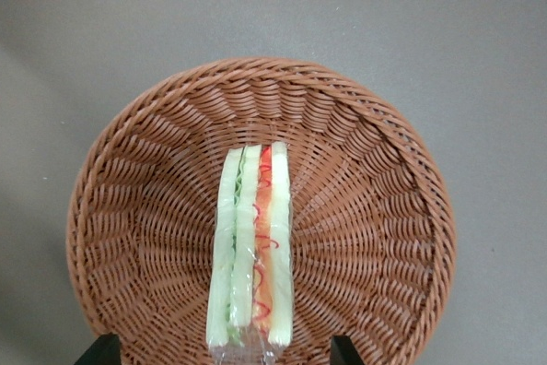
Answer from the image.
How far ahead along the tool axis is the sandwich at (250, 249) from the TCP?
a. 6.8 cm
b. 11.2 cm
a
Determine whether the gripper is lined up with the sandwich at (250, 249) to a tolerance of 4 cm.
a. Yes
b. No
a
